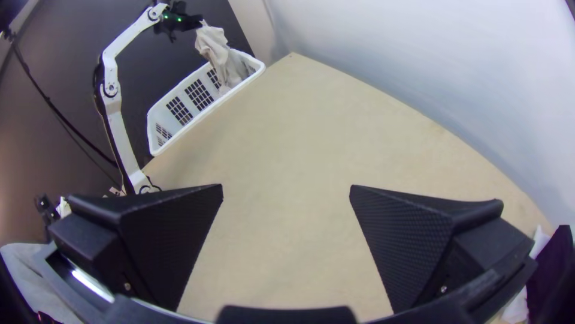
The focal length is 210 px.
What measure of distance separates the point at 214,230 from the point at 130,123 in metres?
1.457

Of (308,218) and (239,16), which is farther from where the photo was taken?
(239,16)

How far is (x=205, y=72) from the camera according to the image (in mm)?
966

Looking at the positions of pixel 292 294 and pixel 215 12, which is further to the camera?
pixel 215 12

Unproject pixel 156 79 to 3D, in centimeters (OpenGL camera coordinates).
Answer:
(-99.2, 43.6, -127.3)

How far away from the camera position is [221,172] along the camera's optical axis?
50.6cm

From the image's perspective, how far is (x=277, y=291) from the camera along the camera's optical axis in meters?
0.296

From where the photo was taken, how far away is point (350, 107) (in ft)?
1.667

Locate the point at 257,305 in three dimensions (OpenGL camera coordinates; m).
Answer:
(-0.057, -0.311, -0.285)

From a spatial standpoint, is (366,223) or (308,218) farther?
(308,218)

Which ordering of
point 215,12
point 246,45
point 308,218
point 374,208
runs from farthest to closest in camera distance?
point 246,45 > point 215,12 > point 308,218 > point 374,208

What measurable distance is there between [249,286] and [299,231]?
0.151m

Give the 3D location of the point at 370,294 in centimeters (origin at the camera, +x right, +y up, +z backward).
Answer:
(13.7, -26.0, -24.8)

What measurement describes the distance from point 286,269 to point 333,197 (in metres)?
0.165

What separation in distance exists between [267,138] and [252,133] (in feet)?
0.173

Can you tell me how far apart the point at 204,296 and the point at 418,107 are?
0.779m

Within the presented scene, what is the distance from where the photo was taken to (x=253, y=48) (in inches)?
60.58

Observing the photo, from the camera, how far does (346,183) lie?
39.2 cm

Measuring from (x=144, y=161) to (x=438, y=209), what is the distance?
2.032 m

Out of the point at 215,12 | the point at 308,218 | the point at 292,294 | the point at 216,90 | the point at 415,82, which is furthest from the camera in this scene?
the point at 215,12

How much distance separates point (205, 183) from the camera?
49.9 cm

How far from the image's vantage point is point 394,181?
0.359 meters

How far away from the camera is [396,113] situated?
0.451m
